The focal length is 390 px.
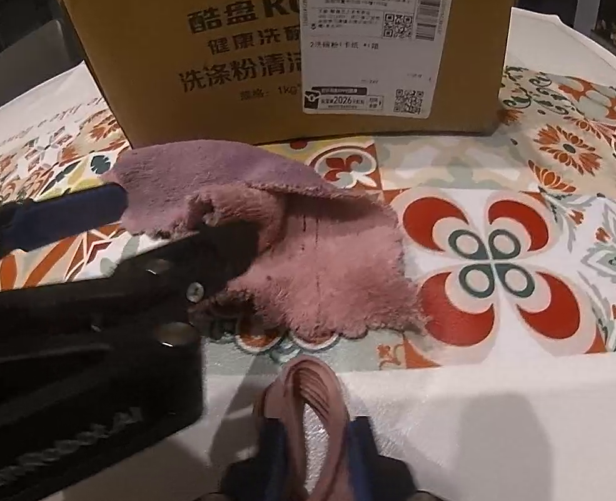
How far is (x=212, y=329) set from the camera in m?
0.15

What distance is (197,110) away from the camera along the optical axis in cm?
21.0

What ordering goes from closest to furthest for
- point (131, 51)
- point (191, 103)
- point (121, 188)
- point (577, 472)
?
point (577, 472) → point (121, 188) → point (131, 51) → point (191, 103)

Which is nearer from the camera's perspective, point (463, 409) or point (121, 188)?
point (463, 409)

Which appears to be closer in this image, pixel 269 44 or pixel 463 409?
pixel 463 409

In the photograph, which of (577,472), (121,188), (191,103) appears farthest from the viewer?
(191,103)

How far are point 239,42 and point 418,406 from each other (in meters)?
0.19

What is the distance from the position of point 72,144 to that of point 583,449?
426mm

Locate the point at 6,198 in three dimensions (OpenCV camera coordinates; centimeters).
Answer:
(-28.2, -6.6, 28.2)

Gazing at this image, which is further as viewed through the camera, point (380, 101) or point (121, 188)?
point (380, 101)

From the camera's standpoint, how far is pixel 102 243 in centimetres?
20.4

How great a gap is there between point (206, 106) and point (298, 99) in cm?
5.2

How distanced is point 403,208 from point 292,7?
116 mm

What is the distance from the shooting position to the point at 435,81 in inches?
7.60

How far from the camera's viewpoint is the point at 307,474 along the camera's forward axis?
109mm

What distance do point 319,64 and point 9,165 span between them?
37.0 cm

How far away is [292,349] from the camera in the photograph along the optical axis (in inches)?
5.65

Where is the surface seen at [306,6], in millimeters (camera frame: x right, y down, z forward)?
(-2, -122, 163)

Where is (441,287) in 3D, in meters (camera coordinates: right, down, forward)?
(0.055, 0.014, 0.153)

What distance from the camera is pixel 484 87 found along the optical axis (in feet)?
0.63

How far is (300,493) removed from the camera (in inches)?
4.05

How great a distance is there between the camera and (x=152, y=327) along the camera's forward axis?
0.07 metres

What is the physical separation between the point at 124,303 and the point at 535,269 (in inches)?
6.37
